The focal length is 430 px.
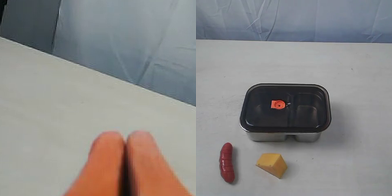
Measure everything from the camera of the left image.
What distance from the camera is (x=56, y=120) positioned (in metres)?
0.592

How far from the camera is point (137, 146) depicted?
0.348 feet

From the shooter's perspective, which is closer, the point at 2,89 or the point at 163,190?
the point at 163,190

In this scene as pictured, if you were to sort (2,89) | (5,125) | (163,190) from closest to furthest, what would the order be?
(163,190) < (5,125) < (2,89)

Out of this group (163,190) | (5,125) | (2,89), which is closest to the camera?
(163,190)

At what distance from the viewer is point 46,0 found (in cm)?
80.2

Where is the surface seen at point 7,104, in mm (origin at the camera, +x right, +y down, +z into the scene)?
(-122, 9, 598)

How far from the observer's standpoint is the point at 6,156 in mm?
512

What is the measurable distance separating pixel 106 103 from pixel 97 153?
0.555 meters

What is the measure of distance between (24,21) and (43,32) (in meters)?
0.044

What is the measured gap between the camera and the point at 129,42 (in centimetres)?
77.9

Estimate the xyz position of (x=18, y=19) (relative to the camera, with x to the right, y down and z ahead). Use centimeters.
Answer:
(-15.4, -15.3, 84.2)

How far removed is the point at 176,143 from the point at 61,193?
19.6cm

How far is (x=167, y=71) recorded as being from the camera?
0.778 metres

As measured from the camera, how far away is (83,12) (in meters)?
0.783

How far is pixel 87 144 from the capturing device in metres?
0.562

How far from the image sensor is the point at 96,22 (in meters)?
0.783

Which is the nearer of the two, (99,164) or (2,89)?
(99,164)

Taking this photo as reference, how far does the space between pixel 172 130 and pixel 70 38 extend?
291 mm

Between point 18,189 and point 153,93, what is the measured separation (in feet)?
1.028

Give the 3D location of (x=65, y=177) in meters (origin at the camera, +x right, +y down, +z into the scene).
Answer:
(-0.036, 0.088, 0.505)

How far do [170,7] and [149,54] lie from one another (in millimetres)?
96
